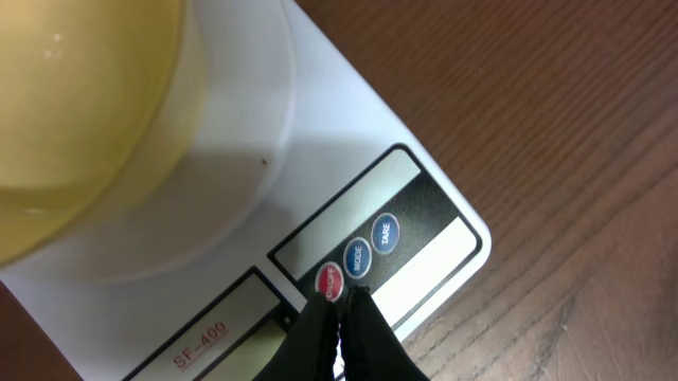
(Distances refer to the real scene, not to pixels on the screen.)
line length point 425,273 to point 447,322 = 0.032 m
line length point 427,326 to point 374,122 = 0.091 m
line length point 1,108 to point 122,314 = 0.079 m
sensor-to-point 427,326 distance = 0.151 m
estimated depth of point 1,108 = 0.111 m
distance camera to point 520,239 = 0.156 m
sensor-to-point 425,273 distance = 0.136 m
